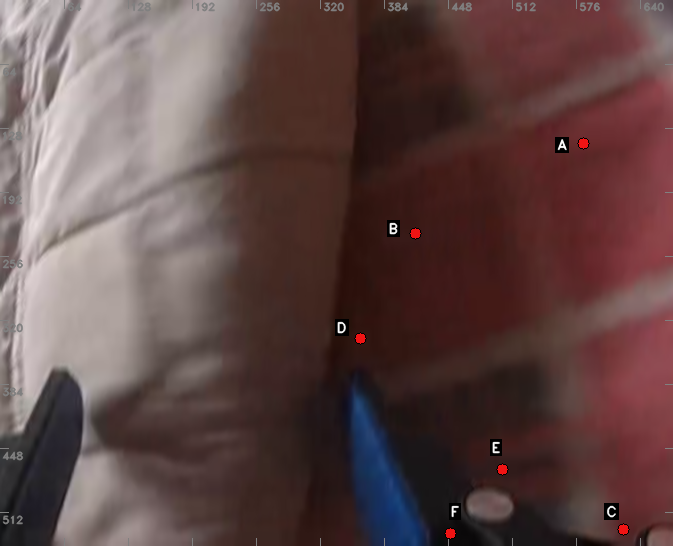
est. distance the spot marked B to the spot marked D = 3 cm.
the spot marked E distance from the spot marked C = 3 cm.
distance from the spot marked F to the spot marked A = 10 cm.
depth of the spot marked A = 14 cm.
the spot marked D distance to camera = 15 cm.
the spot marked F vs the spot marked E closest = The spot marked F.
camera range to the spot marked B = 16 cm.
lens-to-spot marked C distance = 11 cm.
